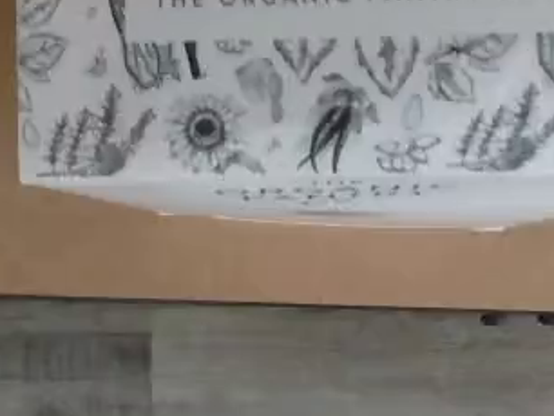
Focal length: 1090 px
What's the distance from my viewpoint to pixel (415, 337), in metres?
Close to 0.447 m.
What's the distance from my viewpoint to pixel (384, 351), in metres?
Close to 0.448 m.
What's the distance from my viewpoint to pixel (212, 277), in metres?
Close to 0.378 m.
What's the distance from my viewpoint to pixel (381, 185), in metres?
Close to 0.211 m.
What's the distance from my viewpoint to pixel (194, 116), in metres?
Close to 0.195 m.
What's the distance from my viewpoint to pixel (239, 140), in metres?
Close to 0.196 m.
